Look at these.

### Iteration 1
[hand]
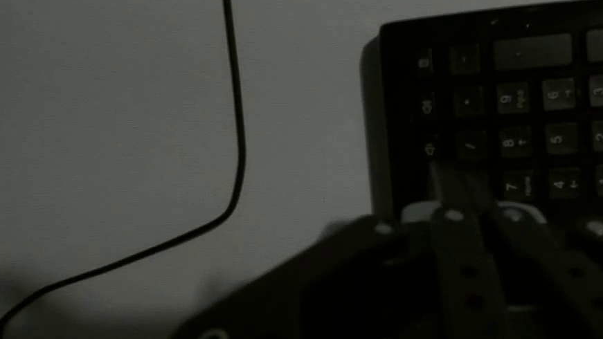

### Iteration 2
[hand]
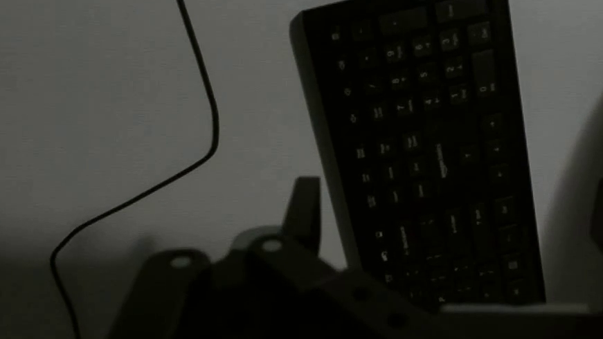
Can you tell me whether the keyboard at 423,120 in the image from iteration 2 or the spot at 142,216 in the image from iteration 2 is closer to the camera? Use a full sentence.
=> The keyboard at 423,120 in the image from iteration 2 sits closer.
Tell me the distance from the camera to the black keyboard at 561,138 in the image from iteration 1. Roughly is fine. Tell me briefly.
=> Its depth is about 21 centimetres.
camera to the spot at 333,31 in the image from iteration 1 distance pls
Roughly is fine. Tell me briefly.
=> 26 centimetres, roughly.
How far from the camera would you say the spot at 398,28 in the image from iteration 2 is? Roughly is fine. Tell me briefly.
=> 33 centimetres.
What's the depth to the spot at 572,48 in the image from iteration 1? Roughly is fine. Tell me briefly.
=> It's about 20 centimetres away.
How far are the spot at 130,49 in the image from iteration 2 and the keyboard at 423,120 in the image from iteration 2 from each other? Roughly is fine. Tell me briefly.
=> Roughly 22 centimetres.
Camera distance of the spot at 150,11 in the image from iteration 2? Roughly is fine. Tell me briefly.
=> 37 centimetres from the camera.
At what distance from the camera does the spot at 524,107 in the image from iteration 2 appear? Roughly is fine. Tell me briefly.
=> 36 centimetres or so.
